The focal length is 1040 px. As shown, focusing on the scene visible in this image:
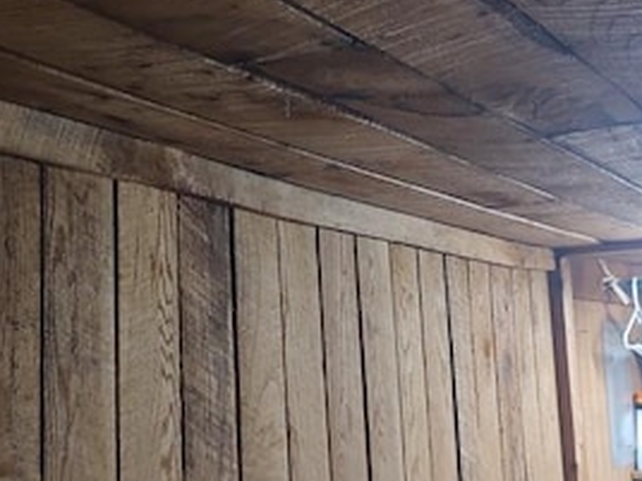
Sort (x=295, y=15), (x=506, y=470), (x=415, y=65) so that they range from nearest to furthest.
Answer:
(x=295, y=15) < (x=415, y=65) < (x=506, y=470)

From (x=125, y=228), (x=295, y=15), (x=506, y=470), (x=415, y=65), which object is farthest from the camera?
(x=506, y=470)

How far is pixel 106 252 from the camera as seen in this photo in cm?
148

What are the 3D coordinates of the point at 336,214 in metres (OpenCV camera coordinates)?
(0.03, -0.05, 2.07)

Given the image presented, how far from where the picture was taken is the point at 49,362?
1.36 m

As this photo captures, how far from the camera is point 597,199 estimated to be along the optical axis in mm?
2244

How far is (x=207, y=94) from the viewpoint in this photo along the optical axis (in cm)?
125

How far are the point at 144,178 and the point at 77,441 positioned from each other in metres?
0.40

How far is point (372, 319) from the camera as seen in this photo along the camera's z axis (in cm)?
221

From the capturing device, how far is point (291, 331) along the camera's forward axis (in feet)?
6.35

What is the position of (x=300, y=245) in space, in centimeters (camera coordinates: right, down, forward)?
(-4, 1, 198)

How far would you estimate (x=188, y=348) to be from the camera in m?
1.65

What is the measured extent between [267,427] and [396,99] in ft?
2.45

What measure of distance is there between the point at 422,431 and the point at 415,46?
4.62 ft

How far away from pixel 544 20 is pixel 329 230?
3.49ft

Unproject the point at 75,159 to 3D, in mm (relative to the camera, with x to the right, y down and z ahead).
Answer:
(-337, -112, 1395)

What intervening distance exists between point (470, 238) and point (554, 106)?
1274mm

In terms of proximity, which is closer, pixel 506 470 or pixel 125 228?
pixel 125 228

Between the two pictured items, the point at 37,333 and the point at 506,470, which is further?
the point at 506,470

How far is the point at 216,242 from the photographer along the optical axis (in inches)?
68.3

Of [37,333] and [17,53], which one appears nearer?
[17,53]

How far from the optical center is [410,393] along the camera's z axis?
2.34 meters

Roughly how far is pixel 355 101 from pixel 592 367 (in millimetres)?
2180
